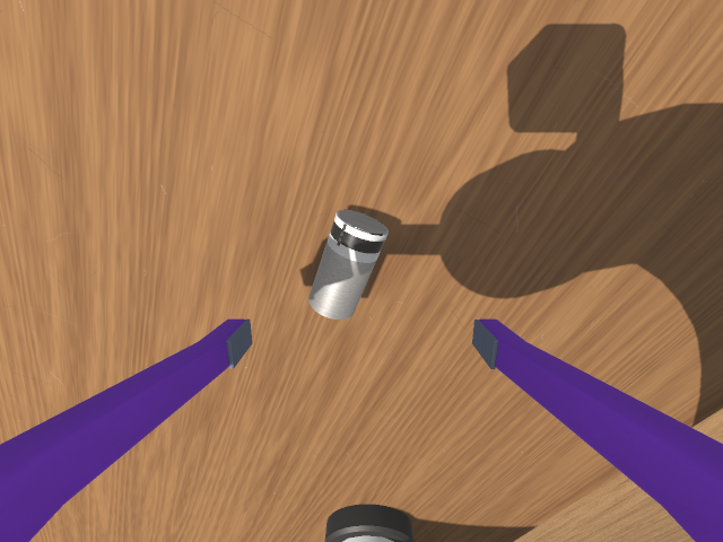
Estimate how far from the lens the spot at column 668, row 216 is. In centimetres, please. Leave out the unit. 14.5
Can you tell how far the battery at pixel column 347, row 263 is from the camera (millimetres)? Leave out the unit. 133
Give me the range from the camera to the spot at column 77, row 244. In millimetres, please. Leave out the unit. 161
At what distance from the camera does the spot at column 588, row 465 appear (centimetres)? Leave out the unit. 24.5
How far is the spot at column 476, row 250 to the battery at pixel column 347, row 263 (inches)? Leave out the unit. 2.8
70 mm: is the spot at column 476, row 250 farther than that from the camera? yes
